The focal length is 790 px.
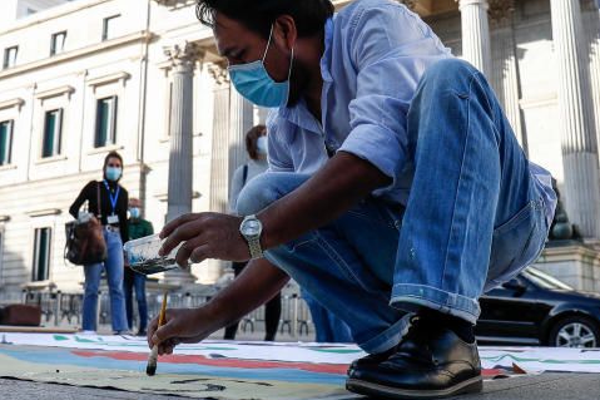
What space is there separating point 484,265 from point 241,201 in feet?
2.41

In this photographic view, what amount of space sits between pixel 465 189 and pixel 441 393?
48cm

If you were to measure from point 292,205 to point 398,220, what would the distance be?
59 cm

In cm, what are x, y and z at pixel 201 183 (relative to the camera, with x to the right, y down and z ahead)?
(-321, -55, 2597)

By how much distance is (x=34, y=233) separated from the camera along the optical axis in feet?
98.5

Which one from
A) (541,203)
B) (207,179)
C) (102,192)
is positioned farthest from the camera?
(207,179)

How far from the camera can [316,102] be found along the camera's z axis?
7.75ft

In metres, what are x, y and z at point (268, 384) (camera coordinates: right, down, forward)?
(-0.09, 0.54, 2.42)

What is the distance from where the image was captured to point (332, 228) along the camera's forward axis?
2.27 m

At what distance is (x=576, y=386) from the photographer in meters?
2.37

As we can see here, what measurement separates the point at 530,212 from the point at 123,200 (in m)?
7.79

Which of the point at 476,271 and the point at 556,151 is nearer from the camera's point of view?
the point at 476,271

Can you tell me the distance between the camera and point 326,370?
10.9 feet

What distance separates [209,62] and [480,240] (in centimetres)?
2299

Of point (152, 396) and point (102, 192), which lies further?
point (102, 192)

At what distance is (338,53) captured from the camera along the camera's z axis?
7.06 ft

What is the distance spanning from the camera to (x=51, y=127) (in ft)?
101

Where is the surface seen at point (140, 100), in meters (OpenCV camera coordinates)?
(-5.53, -3.46, 27.66)

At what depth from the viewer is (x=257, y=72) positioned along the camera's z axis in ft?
7.53

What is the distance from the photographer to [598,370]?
3.24 m

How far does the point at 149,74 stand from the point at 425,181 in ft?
88.0

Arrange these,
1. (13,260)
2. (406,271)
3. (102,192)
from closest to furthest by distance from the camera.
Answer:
(406,271) < (102,192) < (13,260)

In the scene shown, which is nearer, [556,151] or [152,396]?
[152,396]
